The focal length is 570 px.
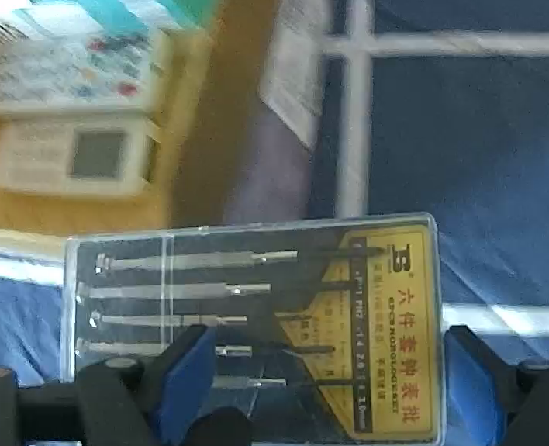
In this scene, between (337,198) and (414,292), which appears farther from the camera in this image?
(337,198)

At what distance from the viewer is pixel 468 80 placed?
298 mm

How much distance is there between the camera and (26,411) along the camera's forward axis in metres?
0.086

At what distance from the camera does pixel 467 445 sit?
25.6cm

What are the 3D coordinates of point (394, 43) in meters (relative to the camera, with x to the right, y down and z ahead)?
(0.068, -0.104, 0.319)

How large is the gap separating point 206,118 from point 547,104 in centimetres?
18.1

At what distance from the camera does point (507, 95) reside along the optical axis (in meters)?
0.288

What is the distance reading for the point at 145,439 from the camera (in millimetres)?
74

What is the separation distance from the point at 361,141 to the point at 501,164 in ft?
0.253

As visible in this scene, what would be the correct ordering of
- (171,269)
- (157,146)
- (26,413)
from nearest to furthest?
1. (26,413)
2. (171,269)
3. (157,146)

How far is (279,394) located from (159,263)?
0.050 m

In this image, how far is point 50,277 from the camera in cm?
36.9

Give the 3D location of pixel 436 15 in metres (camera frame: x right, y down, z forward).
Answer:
(0.094, -0.122, 0.315)

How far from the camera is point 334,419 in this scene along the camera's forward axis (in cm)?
13.7

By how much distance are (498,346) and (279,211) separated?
0.127m

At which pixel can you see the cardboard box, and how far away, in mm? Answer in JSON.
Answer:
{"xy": [250, 117], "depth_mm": 252}

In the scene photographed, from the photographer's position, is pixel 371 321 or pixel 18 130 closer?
pixel 371 321

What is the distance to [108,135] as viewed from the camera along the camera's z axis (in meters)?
0.336
